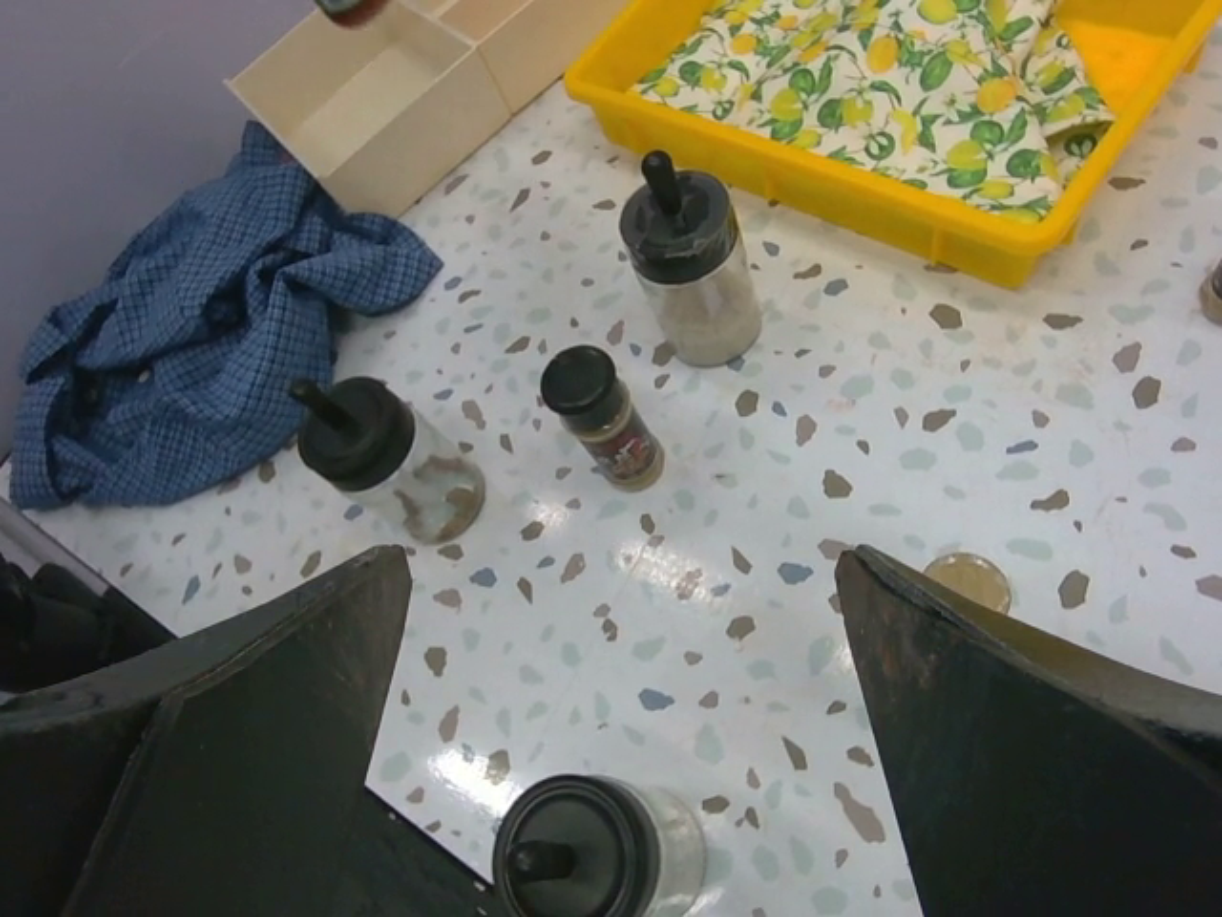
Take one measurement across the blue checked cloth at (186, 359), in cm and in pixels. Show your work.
Actual size ≈ 34.7 cm
Opposite edges: (39, 507), (338, 207)
Size in pixels = √((338 - 39)² + (507 - 207)²) = 424 px
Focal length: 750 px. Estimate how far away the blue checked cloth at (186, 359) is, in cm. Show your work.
Depth = focal length · actual size / size in pixels = 750 · 34.7 / 424 = 61.4 cm
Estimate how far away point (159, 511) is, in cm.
58.5
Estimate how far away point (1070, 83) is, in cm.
47.2
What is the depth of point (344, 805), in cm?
11.7
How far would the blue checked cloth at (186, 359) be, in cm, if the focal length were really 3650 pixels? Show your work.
Depth = focal length · actual size / size in pixels = 3650 · 34.7 / 424 = 298.7 cm
